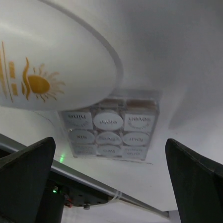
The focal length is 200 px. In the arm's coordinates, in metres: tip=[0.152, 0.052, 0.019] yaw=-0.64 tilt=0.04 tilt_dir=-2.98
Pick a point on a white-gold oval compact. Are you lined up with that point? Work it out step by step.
White-gold oval compact: at (28, 54)
Going straight down, the gripper lands at: (109, 141)
Gap right in the image ≈ -0.030 m
Gap up in the image ≈ 0.082 m
Image right, in the arm's axes = (cos(yaw), sin(yaw)) = (cos(-0.64), sin(-0.64)) = (0.802, -0.597)
Image up, in the arm's axes = (-sin(yaw), cos(yaw)) = (0.597, 0.802)
Move = gap right · image right + gap up · image up = -0.030 · (0.802, -0.597) + 0.082 · (0.597, 0.802) = (0.025, 0.084) m
New position = tip + move = (0.152, 0.052) + (0.025, 0.084) = (0.177, 0.136) m
Distance to move = √(0.025² + 0.084²) = 0.088 m
Lined up (within 0.02 m)? 0.088 ≥ 0.02, so no
